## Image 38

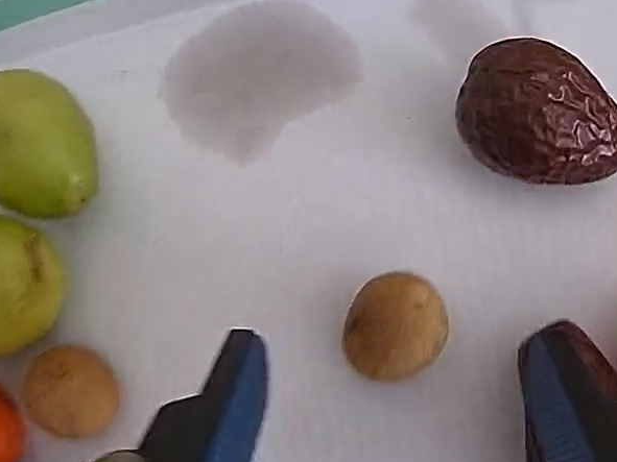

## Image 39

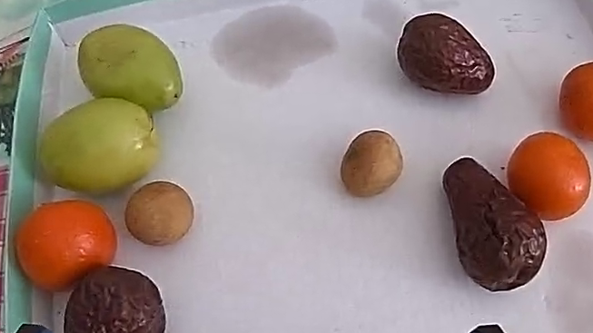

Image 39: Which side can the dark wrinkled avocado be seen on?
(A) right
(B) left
(A)
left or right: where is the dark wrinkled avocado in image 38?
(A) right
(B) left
(A)
